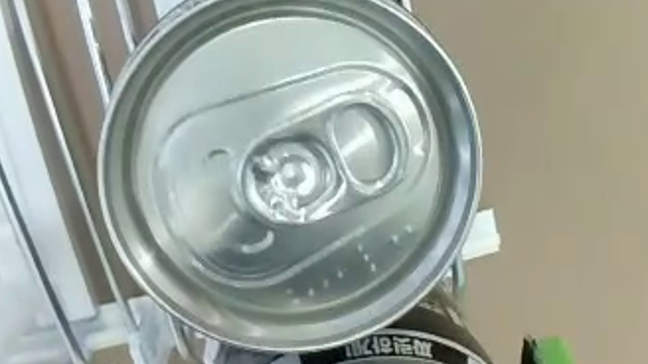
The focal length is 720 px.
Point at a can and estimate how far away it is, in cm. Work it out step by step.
Location: (289, 143)
Edges: (99, 161), (481, 161)
Apparent size = 481 - 99 = 382 px
Physical size ~ 5.4 cm
Depth = focal length * physical size / apparent size = 720 * 5.4 / 382 = 10.2 cm
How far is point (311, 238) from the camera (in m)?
0.103
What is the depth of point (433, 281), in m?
0.104
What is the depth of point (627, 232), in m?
0.266
